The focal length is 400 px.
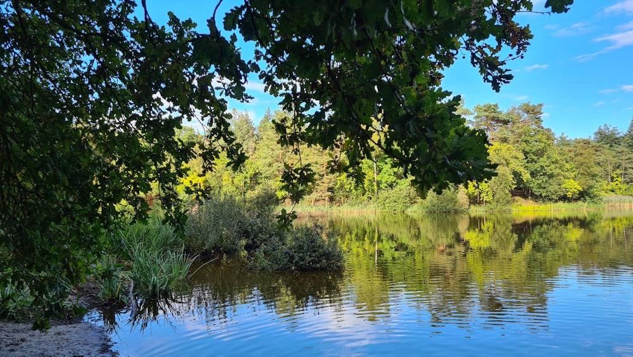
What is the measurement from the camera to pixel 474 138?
1592mm

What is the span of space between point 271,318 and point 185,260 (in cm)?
451

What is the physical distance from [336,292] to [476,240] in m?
11.0

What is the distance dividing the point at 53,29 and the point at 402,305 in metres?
6.73

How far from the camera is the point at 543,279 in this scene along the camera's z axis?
379 inches

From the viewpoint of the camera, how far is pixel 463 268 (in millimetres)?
11156

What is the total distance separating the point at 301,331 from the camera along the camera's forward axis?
6.28 meters

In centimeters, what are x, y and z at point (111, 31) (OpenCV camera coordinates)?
(-182, -130, 356)

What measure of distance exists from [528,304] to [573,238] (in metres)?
12.1

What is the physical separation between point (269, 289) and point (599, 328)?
623 centimetres

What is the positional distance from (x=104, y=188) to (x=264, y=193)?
13.4 meters

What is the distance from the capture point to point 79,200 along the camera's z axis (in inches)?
111

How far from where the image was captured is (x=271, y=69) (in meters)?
3.58

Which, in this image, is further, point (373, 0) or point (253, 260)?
point (253, 260)

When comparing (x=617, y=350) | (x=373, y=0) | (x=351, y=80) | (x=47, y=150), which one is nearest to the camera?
(x=373, y=0)

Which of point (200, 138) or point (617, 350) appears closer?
point (200, 138)

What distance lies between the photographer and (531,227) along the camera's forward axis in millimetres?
22516

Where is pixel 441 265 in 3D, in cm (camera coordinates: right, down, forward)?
(363, 252, 1170)

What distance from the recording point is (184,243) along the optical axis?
13281mm

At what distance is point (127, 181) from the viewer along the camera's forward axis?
367 cm

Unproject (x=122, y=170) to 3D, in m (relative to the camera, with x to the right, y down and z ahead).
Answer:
(-1.86, -0.07, 3.87)

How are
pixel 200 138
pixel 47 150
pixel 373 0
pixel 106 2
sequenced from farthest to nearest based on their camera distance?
pixel 200 138 > pixel 106 2 > pixel 47 150 > pixel 373 0

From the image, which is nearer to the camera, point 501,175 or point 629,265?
point 629,265
